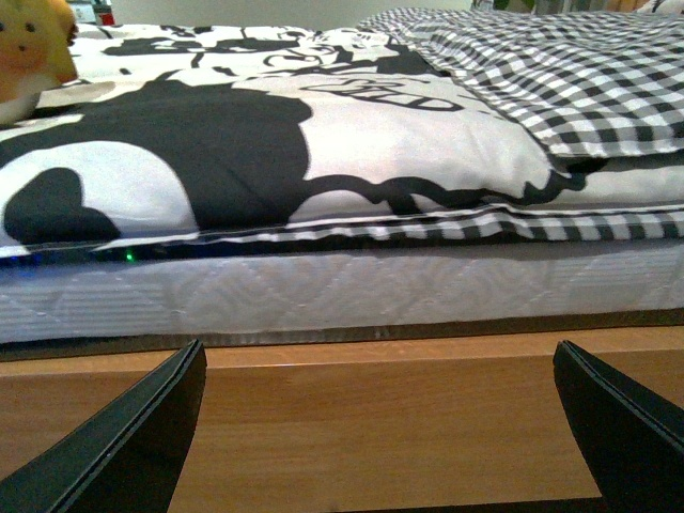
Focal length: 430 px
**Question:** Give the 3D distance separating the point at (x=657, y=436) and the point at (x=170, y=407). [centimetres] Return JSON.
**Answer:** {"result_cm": 8.5}

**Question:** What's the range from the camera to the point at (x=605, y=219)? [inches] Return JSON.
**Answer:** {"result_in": 9.5}

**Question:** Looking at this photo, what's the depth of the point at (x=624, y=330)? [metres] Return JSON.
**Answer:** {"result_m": 0.279}

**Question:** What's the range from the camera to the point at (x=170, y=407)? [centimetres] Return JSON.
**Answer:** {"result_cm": 8.0}

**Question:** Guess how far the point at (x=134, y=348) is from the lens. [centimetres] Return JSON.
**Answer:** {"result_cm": 25.2}

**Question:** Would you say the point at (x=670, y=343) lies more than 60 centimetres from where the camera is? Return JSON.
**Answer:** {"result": false}

